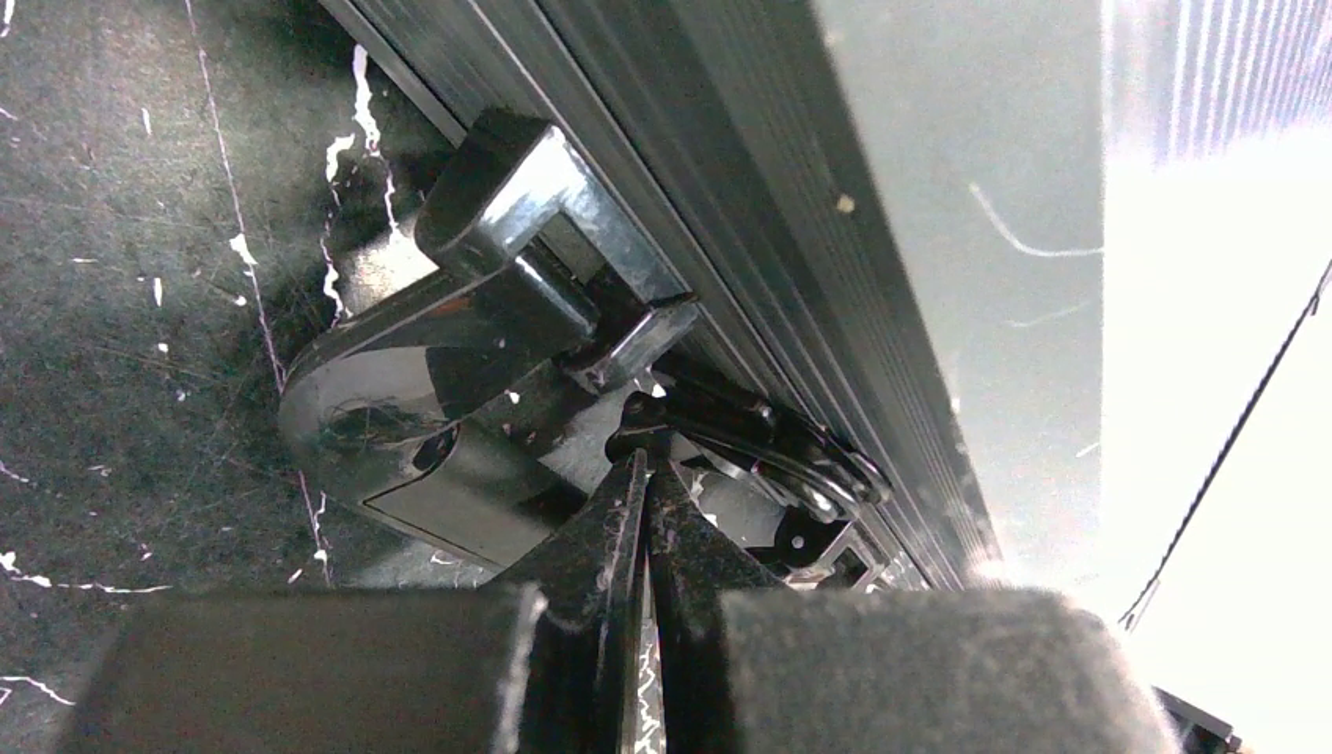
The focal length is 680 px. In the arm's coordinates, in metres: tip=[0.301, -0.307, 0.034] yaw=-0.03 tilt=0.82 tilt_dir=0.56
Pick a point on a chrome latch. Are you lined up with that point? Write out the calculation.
Chrome latch: pixel (473, 354)
Spot straight below the gripper: (592, 432)
Gap right in the image: about -0.044 m
Gap up in the image: about 0.045 m
Image right, in the arm's axes = (cos(yaw), sin(yaw)) = (cos(-0.03), sin(-0.03)) = (1.000, -0.030)
Image up, in the arm's axes = (-sin(yaw), cos(yaw)) = (0.030, 1.000)
Move = gap right * image right + gap up * image up = -0.044 * (1.000, -0.030) + 0.045 * (0.030, 1.000) = (-0.043, 0.046) m
Goal = tip + move = (0.301, -0.307) + (-0.043, 0.046) = (0.258, -0.261) m
Distance to move = sqrt((-0.043)^2 + 0.046^2) = 0.063 m
Lined up (within 0.02 m)? 0.063 >= 0.02, so no
